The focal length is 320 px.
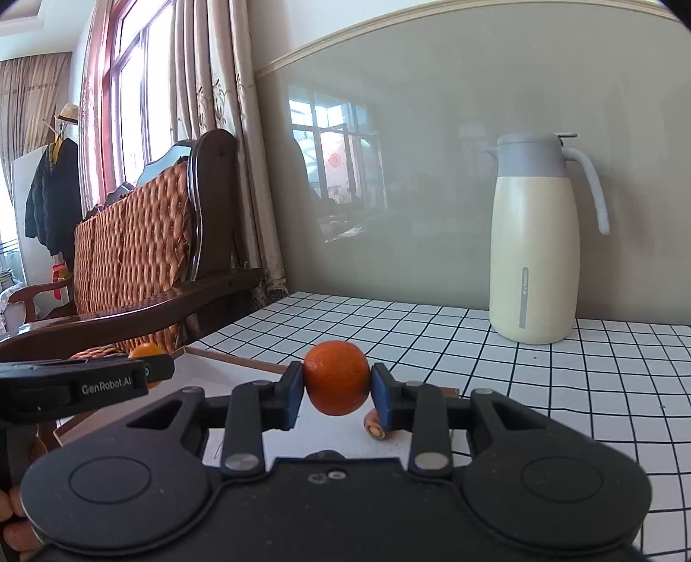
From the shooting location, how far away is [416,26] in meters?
0.43

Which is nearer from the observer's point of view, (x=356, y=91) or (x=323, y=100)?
(x=356, y=91)

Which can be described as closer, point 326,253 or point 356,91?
point 356,91

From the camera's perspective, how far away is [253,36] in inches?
24.87

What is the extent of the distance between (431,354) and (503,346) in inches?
3.93

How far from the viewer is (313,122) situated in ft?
2.03

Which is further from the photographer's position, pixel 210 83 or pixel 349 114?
pixel 210 83

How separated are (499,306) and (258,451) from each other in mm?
411

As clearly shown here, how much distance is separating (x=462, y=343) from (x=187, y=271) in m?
0.57

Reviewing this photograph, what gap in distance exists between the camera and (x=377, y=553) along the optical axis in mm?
36

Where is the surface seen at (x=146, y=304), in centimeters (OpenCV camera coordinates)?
(-35.0, 2.0, 51.4)

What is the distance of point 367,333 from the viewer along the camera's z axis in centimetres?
48.0

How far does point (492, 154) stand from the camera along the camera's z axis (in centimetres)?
38.1

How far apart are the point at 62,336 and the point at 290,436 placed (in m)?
0.39

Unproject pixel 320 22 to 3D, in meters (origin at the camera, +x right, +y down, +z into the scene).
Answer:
(-0.040, -0.616, 0.540)

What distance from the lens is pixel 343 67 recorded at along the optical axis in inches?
21.26

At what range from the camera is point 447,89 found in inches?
17.79

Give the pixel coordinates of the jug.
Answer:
[533,241]
